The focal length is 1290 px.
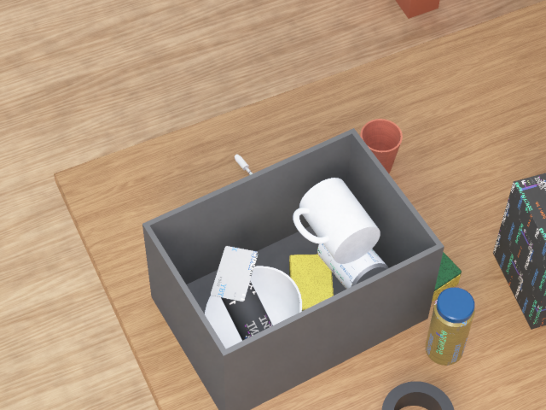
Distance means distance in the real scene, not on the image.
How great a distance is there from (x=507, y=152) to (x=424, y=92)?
0.197 meters

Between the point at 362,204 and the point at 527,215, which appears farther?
the point at 362,204

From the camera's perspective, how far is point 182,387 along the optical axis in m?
2.050

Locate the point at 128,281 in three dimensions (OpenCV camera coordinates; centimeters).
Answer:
(-24.3, 12.8, 216.1)

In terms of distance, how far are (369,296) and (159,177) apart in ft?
1.710

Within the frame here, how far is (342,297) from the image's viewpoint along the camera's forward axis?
189.6cm

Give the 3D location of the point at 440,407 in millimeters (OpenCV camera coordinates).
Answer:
(259, 313, 1987)

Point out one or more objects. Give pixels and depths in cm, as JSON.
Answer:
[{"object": "cup", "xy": [382, 140], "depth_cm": 228.4}, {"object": "jar", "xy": [450, 325], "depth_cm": 196.9}]

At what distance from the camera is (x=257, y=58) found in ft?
11.211

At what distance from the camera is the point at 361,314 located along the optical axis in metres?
1.977

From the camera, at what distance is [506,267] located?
215.6cm

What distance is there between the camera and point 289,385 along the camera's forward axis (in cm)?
203.9

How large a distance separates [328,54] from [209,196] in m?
1.507

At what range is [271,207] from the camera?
6.921 ft

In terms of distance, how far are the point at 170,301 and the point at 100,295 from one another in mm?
1011

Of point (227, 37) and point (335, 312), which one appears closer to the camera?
point (335, 312)

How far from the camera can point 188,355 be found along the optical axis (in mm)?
2069
